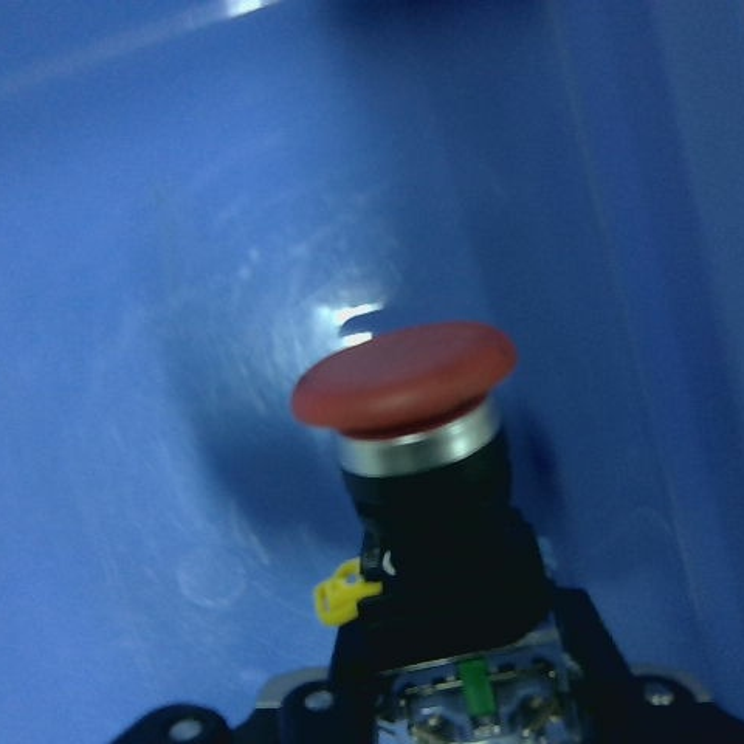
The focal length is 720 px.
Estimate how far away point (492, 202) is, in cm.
15.7
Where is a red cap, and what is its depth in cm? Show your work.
Position in the image: (409, 380)
Opposite edges: (291, 404), (515, 359)
Apparent size = √((515 − 291)² + (404 − 359)²) = 228 px
Actual size ≈ 3.6 cm
Distance from the camera = focal length × actual size / apparent size = 720 × 3.6 / 228 = 11.4 cm
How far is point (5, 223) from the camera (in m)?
0.160
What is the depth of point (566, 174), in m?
0.156
